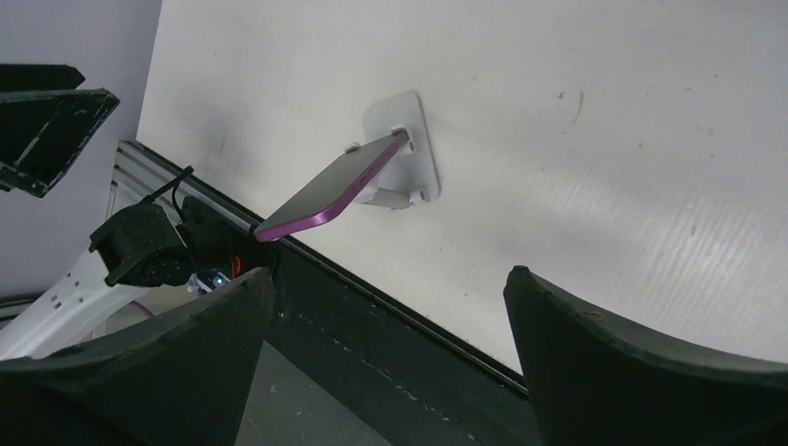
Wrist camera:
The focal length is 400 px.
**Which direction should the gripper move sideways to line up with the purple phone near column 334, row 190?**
Left.

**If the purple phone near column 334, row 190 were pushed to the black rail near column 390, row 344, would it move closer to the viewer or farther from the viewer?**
Farther.

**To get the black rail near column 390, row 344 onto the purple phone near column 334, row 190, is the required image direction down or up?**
Up.

